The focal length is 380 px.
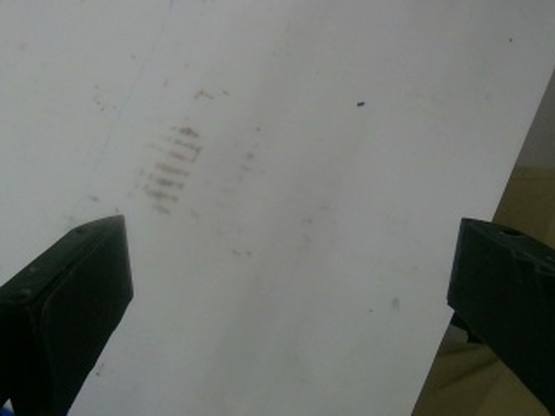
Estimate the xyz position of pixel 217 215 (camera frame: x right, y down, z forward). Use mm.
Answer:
(-48, 6, 296)

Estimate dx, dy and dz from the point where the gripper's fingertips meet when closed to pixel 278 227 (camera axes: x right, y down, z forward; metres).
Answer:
(-0.001, 0.008, 0.180)

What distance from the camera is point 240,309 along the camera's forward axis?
288 mm

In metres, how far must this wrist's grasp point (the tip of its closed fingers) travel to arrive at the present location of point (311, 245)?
0.180

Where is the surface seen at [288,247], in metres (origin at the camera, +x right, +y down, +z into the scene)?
(0.008, 0.030, 0.292)

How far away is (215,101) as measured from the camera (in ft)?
1.006

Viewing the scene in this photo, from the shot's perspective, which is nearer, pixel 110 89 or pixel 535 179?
pixel 110 89

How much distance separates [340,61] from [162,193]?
0.179 m

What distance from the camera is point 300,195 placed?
0.971 feet

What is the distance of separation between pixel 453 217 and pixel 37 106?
1.163 ft

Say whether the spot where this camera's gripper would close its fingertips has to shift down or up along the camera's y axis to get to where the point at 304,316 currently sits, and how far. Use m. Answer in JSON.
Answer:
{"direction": "down", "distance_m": 0.074}

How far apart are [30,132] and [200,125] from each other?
5.94 inches

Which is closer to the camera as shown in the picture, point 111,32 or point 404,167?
point 404,167

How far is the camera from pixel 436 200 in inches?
11.52

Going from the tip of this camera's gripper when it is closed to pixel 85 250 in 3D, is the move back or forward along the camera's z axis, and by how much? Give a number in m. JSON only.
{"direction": "back", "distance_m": 0.038}

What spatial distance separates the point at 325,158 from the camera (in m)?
0.299

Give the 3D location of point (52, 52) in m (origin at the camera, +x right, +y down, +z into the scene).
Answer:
(-0.197, -0.137, 0.316)

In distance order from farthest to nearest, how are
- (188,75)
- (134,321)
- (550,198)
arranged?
(550,198) → (188,75) → (134,321)

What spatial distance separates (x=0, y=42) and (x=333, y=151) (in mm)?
311

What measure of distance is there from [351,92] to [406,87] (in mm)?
43

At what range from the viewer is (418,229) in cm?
29.1

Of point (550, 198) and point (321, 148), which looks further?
point (550, 198)

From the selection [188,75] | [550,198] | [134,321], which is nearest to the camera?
[134,321]

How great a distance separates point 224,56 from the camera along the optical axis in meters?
0.310

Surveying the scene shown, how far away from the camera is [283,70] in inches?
12.11

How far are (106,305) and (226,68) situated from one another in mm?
265

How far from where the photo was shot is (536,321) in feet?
0.237
